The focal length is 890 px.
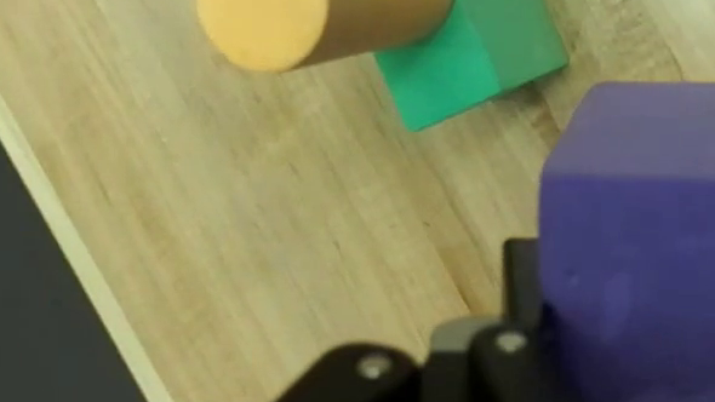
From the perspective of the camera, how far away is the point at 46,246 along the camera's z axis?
211.2 cm

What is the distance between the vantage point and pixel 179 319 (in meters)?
0.479

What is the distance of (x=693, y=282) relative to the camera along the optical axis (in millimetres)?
128

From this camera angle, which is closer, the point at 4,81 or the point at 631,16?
the point at 631,16

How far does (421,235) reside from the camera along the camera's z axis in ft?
1.288

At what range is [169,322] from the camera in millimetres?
484

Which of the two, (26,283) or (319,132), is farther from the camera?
(26,283)

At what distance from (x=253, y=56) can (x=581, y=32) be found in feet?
0.518

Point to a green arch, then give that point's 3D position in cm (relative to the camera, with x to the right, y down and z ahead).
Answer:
(486, 39), at (4.1, -5.1, 27.9)

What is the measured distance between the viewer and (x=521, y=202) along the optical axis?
364mm

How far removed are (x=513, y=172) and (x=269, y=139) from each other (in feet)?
0.396

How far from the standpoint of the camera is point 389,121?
38.6cm

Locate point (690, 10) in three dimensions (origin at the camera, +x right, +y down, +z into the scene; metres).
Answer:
(0.120, -0.070, 0.310)

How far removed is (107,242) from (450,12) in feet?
0.917

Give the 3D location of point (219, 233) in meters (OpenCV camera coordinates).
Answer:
(-0.066, 0.016, 0.451)

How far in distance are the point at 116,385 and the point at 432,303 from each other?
72.69 inches

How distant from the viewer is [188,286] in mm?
470

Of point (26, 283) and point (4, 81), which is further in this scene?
point (26, 283)
